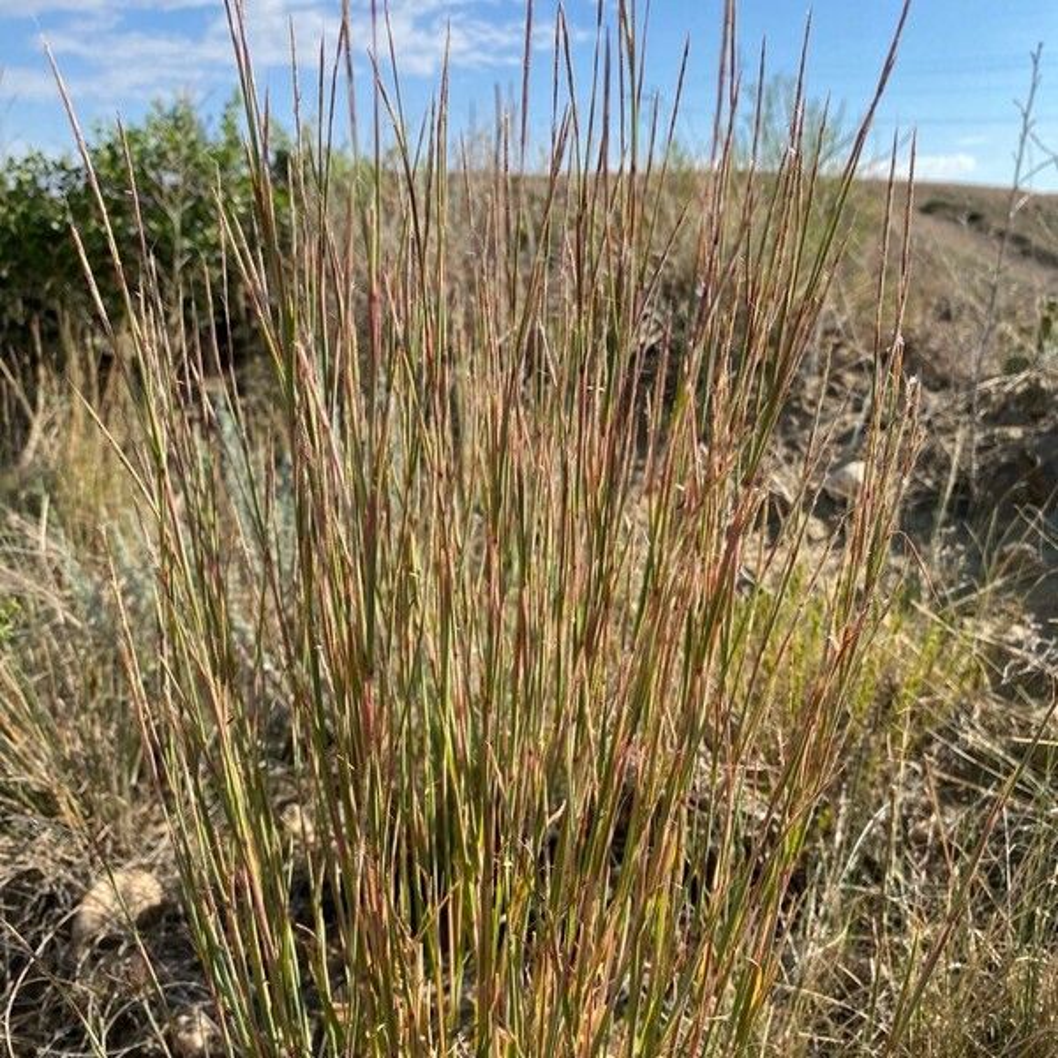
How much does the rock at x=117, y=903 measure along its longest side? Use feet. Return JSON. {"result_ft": 0.3}
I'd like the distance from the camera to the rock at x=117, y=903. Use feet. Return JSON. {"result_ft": 6.5}
